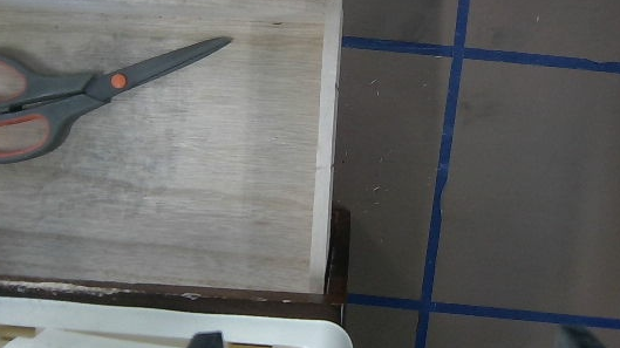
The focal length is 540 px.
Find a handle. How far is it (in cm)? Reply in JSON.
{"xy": [21, 135], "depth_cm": 37.9}
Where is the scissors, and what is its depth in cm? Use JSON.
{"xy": [34, 108], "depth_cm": 37.0}
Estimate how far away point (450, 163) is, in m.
0.50
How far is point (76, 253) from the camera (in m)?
0.38
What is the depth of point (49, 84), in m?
0.37
